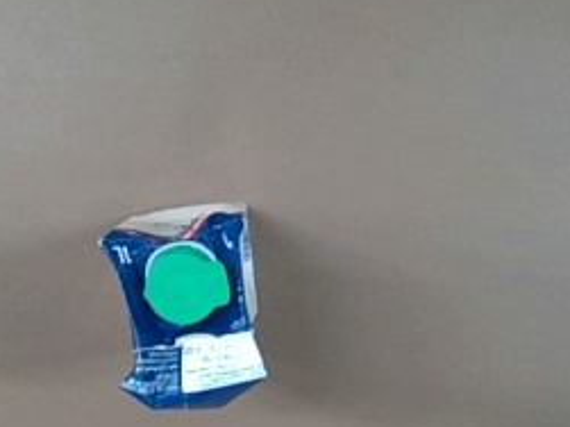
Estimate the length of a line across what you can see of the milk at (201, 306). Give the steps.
True size ≈ 5.1 cm
Endpoints: (131, 314), (255, 301)
Size in pixels = √((255 - 131)² + (314 - 301)²) = 125 px
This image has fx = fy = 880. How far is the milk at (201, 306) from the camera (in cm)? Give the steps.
Depth = focal length × true size / size in pixels = 880 × 5.1 / 125 = 35.9 cm
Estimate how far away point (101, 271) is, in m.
0.557
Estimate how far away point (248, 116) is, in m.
0.537
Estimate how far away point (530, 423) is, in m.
0.561
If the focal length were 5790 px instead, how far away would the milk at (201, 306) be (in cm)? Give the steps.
Depth = focal length × true size / size in pixels = 5790 × 5.1 / 125 = 236.2 cm
